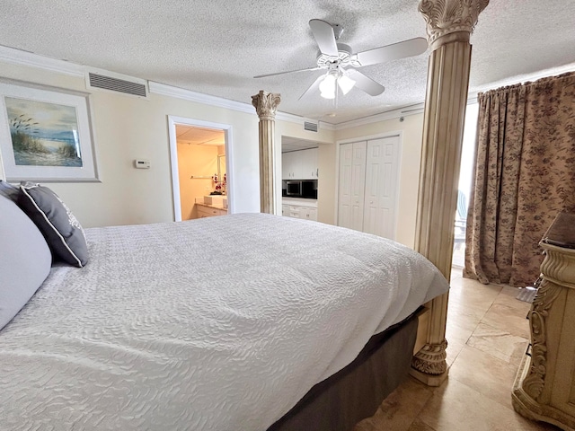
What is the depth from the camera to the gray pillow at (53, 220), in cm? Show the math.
Edge pixels: (24, 184), (83, 266)
True size across the view ≈ 42.3 cm
Size in pixels = √((83 − 24)² + (266 − 184)²) = 101 px
Focal length ≈ 230 px
Distance from the camera = focal length × true size / size in pixels = 230 × 42.3 / 101 = 96.3 cm
